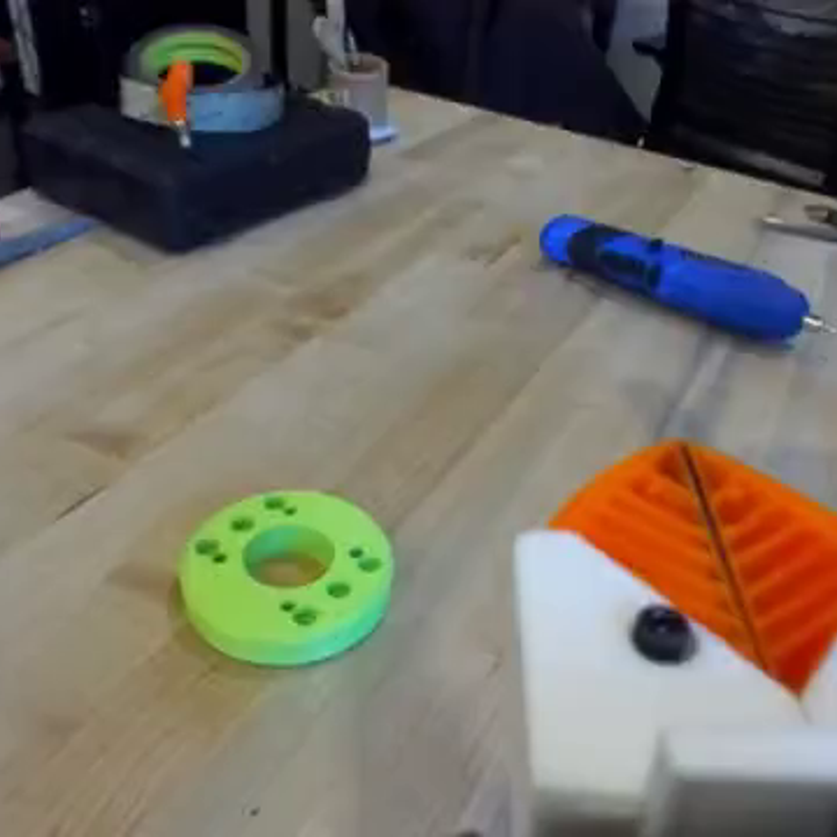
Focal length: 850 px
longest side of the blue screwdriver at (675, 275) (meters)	0.207
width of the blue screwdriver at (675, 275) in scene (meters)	0.045
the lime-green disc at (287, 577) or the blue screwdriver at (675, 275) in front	lime-green disc
